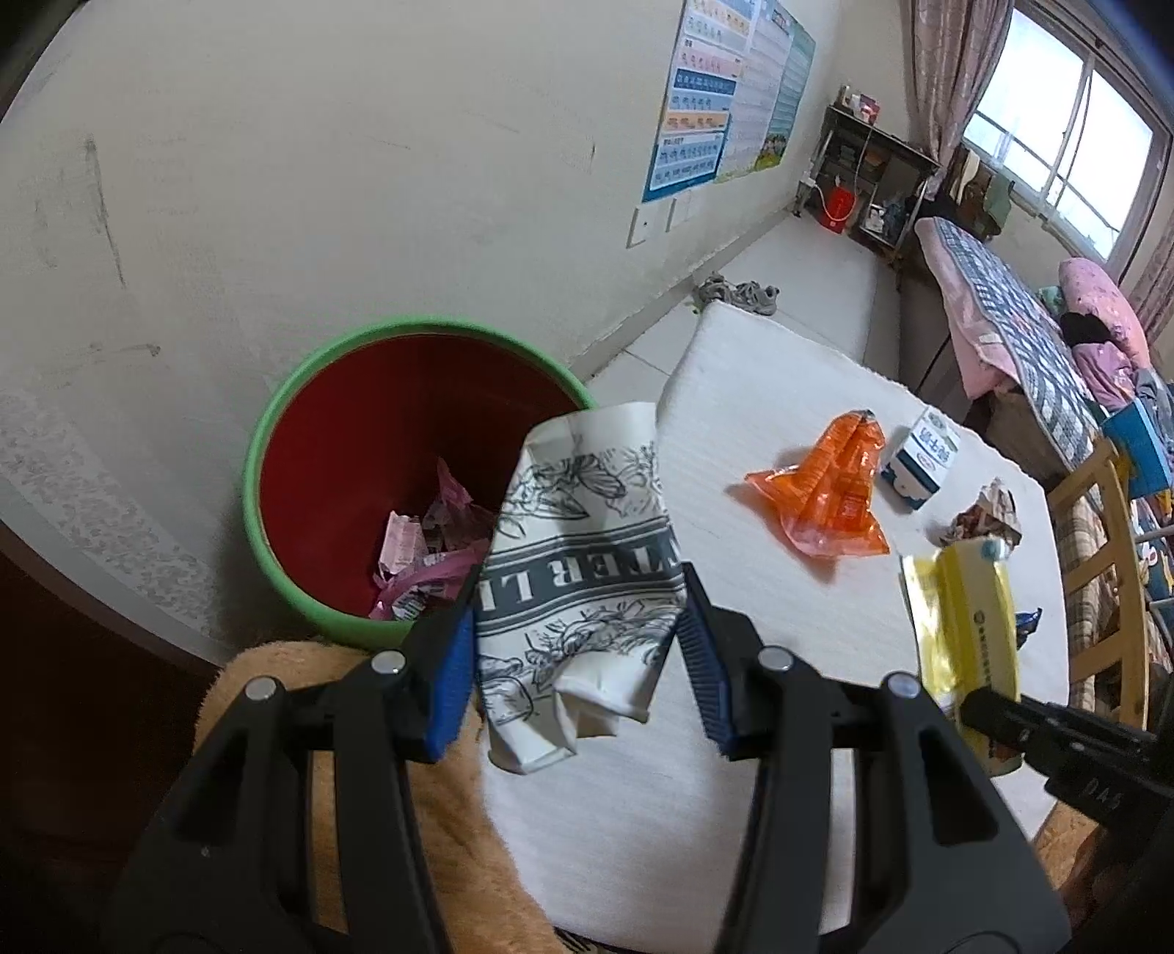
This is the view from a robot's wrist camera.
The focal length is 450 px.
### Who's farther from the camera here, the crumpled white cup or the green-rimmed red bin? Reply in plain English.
The green-rimmed red bin is further away.

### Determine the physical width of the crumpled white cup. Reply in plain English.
Around 4.9cm, I'd say.

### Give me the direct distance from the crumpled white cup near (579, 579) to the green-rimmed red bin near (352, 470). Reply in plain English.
About 33.9cm apart.

